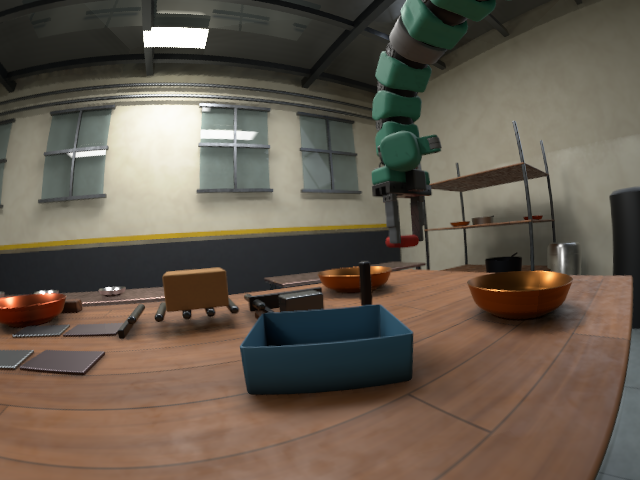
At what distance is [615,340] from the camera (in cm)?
24.9

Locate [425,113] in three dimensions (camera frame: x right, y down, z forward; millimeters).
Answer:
(2005, -2404, 4726)

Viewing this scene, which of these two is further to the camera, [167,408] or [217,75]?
[217,75]

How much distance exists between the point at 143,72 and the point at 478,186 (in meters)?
5.46

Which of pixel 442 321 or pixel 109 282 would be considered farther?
pixel 109 282

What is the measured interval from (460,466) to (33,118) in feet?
18.77

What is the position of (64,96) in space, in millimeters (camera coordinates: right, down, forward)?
(-4150, -2331, 2789)

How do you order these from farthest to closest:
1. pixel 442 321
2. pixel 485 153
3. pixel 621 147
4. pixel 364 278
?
pixel 485 153 → pixel 621 147 → pixel 364 278 → pixel 442 321

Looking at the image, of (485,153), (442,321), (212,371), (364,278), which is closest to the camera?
(212,371)

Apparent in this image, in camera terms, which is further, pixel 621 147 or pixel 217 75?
pixel 217 75

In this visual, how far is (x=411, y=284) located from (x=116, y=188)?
4133 millimetres

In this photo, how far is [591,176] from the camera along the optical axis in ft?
7.46

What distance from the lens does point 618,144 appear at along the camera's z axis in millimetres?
1849

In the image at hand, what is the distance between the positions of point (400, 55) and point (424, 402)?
0.50 m

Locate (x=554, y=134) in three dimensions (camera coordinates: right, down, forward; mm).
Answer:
(3140, -1412, 2658)

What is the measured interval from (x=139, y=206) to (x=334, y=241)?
3.22 meters

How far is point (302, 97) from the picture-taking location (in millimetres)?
4769

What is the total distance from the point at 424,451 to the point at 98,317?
945 millimetres

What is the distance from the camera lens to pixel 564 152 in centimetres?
257.5

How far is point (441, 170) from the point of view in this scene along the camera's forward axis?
15.028 ft

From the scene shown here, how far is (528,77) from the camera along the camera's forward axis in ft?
9.16

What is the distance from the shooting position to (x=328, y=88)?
503.9 centimetres

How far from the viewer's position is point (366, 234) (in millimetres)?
5187
